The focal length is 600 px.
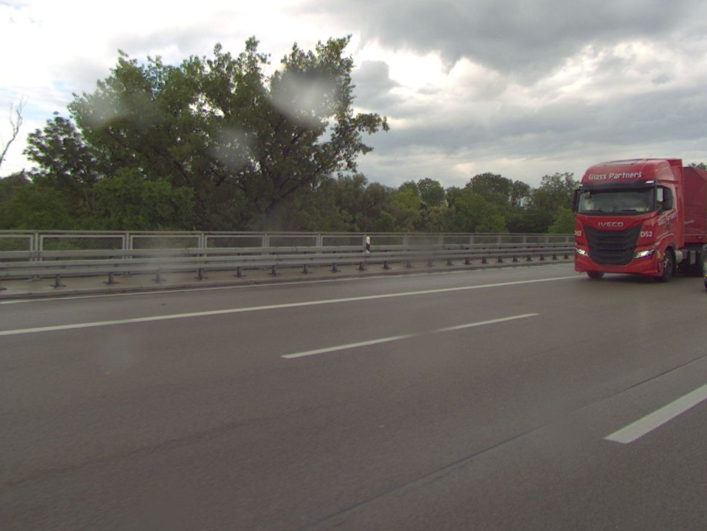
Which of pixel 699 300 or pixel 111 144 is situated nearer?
pixel 699 300

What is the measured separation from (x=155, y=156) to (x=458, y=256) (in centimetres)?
2121

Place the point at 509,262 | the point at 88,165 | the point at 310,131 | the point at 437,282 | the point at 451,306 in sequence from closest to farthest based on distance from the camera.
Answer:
1. the point at 451,306
2. the point at 437,282
3. the point at 509,262
4. the point at 310,131
5. the point at 88,165

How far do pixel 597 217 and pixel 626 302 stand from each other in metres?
7.40

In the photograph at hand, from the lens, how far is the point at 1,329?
28.2ft

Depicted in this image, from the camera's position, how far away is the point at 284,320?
1010 cm

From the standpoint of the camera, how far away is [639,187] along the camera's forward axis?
832 inches

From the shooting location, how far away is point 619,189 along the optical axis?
21.6 metres

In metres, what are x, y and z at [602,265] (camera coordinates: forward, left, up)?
(20.03, -7.90, 0.03)

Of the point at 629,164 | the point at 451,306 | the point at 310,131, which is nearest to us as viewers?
the point at 451,306

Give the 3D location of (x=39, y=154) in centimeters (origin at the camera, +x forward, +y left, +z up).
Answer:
(4643, 2552, 858)

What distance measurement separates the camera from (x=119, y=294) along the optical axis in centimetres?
1321

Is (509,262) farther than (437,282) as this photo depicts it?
Yes

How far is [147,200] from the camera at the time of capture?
2752cm

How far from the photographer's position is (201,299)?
1282 cm

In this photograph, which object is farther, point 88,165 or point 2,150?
point 88,165

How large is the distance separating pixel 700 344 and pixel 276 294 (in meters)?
8.49

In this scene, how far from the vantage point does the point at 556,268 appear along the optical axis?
24938 mm

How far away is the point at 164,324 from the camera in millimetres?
9309

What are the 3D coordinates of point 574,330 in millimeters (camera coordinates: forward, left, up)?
(9544, -3322, -933)

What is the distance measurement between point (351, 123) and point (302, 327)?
2669cm

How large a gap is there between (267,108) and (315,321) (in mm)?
22461

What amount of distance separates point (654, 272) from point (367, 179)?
45.7 metres
